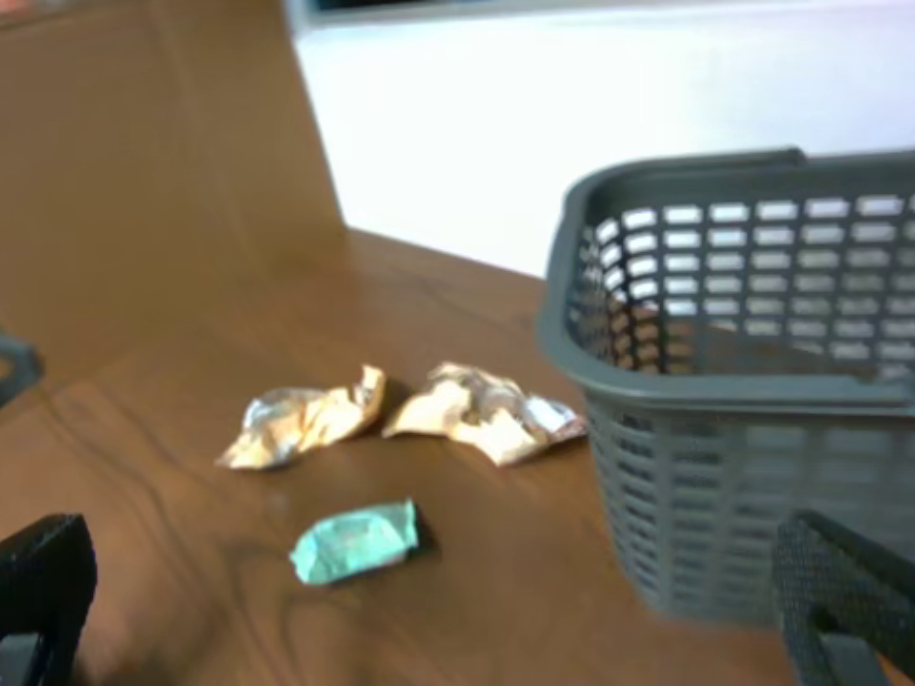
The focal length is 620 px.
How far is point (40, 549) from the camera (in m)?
0.077
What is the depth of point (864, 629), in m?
0.081
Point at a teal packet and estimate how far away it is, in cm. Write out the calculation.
Pixel: (363, 540)
Edges: (293, 560), (413, 525)
Apparent size = sqrt((413 - 293)^2 + (560 - 525)^2) = 125 px
Real size: about 11.4 cm
Depth = focal length * real size / apparent size = 620 * 11.4 / 125 = 56.5 cm
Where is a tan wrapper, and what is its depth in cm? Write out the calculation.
Pixel: (300, 418)
Edges: (234, 441), (385, 391)
Apparent size = sqrt((385 - 234)^2 + (441 - 391)^2) = 159 px
Real size: about 17.3 cm
Depth = focal length * real size / apparent size = 620 * 17.3 / 159 = 67.5 cm
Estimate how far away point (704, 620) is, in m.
0.478
